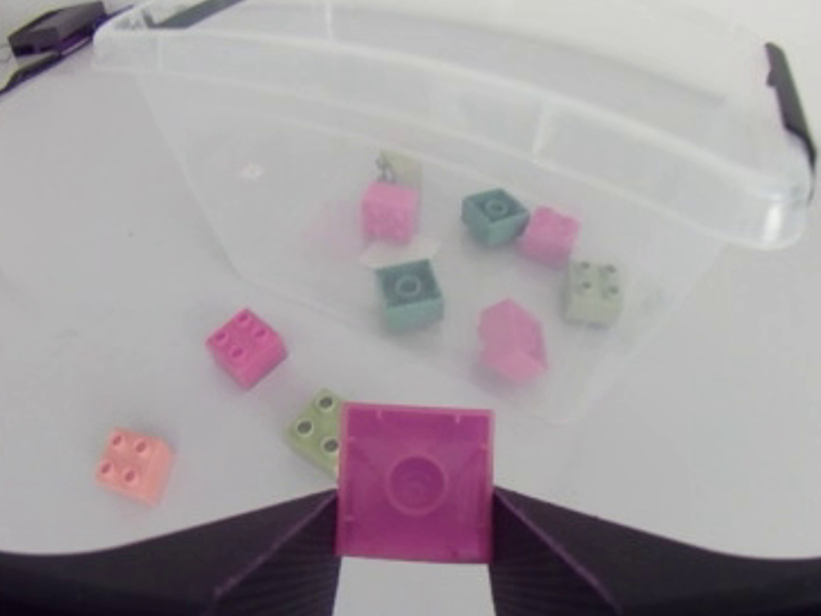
Which is nearer in depth, the pink brick @ 412,448 or the green brick @ 312,435?
=> pink brick
To grasp the pink brick @ 412,448, what opening width is needed (millimetres)? A rough figure will do.
=> 30
Let me know the depth of the orange square brick @ 135,462. Give it in millimetres. A rough figure will do.
=> 223
Distance between the pink brick @ 412,448 and the green brick @ 312,435 please
Give it in millimetres. A rough figure will do.
=> 140
